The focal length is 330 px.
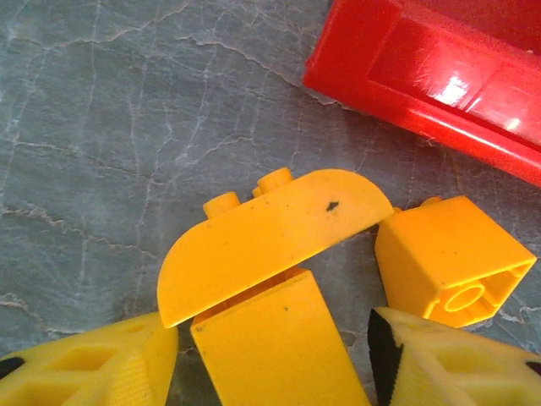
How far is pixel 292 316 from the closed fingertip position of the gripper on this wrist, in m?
0.02

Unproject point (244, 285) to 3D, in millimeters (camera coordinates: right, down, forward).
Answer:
(-5, 19, 78)

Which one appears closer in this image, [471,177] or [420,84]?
[420,84]

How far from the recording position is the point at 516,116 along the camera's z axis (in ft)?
0.29

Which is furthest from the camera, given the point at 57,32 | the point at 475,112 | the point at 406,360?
the point at 57,32

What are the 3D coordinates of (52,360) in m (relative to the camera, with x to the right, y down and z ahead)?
(-0.042, 0.031, 0.065)

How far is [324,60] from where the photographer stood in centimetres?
8.6

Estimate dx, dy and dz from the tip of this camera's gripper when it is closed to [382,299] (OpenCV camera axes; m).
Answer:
(0.039, -0.001, 0.022)

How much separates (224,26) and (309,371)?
115mm

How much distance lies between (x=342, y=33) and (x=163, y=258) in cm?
8.3

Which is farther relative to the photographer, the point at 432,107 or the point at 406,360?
the point at 432,107

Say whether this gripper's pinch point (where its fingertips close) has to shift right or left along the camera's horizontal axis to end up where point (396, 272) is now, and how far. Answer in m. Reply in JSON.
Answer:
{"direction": "right", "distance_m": 0.040}

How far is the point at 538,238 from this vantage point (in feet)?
0.42

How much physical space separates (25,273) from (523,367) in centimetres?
12.8

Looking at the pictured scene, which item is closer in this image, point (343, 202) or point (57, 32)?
point (343, 202)

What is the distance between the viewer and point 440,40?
8.1 centimetres

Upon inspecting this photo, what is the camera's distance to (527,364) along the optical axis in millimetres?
62

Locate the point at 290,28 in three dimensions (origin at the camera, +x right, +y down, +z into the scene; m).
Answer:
(0.009, -0.065, 0.123)

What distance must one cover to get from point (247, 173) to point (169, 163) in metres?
0.03

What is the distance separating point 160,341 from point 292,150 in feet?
0.24

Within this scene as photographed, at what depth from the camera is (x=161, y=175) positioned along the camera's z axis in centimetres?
11.0

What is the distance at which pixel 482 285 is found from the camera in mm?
97

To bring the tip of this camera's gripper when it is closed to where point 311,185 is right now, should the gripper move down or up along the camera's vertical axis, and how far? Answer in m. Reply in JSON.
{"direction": "up", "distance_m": 0.039}

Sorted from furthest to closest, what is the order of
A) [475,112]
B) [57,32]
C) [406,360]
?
[57,32]
[475,112]
[406,360]

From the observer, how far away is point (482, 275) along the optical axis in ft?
0.29

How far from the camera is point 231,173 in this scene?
113 millimetres
